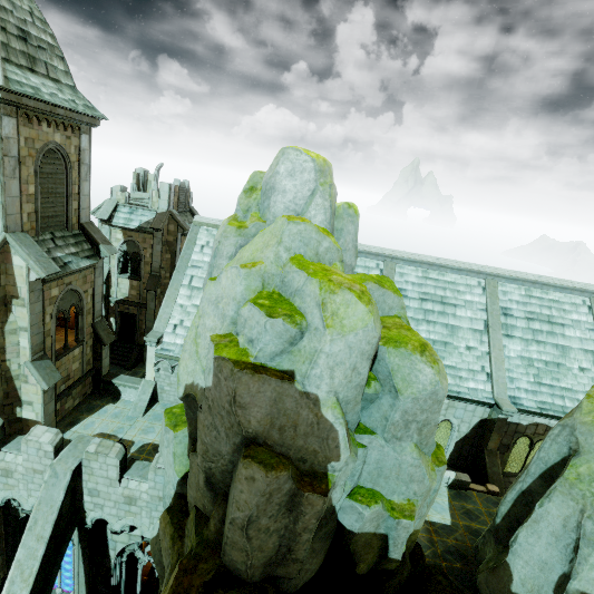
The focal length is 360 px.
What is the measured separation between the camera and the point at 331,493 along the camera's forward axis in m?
8.12

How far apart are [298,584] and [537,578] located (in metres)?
6.00

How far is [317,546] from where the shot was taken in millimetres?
9745

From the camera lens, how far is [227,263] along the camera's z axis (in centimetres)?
1117

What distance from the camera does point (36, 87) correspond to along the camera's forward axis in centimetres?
1239

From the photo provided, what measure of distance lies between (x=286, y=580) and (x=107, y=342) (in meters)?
14.0

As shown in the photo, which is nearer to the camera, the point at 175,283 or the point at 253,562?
the point at 253,562

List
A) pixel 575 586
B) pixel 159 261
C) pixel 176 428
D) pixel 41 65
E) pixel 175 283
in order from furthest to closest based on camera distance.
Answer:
pixel 159 261 > pixel 175 283 > pixel 41 65 > pixel 176 428 > pixel 575 586

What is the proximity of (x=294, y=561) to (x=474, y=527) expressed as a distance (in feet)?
36.1

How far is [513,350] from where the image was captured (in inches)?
790

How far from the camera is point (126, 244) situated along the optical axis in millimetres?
26884

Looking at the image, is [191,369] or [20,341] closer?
[191,369]

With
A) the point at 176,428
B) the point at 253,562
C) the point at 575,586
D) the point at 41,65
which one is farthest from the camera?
the point at 41,65

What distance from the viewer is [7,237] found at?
1249 centimetres

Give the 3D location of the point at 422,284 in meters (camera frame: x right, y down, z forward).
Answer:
(7.34, -0.77, 21.21)

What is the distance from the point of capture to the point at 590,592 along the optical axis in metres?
8.37

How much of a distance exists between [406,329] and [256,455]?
516 cm

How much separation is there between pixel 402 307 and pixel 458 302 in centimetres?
1185

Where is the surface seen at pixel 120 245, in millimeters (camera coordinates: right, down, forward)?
(-13616, -3997, 26824)

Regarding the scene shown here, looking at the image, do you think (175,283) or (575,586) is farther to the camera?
(175,283)

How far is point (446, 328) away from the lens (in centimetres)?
2030

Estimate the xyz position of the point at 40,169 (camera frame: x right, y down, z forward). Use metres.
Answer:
(-10.22, -5.07, 13.59)

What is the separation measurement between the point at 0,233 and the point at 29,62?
6.49 meters
